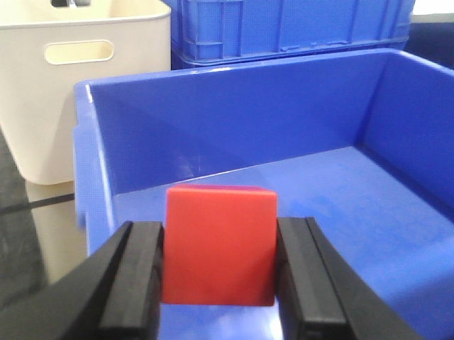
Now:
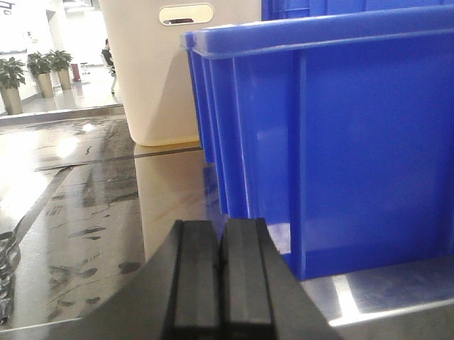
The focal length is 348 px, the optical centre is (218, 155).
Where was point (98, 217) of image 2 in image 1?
out of view
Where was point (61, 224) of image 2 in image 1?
out of view
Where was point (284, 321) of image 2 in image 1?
on the gripper
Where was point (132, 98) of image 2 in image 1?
[19, 139]
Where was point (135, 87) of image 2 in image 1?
[21, 129]
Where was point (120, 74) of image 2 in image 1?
[2, 114]
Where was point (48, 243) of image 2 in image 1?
out of view
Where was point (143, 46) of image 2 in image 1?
[27, 87]
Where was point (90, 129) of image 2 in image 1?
out of view
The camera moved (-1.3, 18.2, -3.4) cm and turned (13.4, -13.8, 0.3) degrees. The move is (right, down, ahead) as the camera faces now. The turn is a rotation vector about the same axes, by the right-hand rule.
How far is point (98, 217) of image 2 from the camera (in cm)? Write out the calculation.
Same point in image 1: out of view, so can't triangulate
Estimated depth ~ 35.7 cm
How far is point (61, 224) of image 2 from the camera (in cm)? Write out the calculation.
Same point in image 1: out of view, so can't triangulate
Estimated depth ~ 35.0 cm
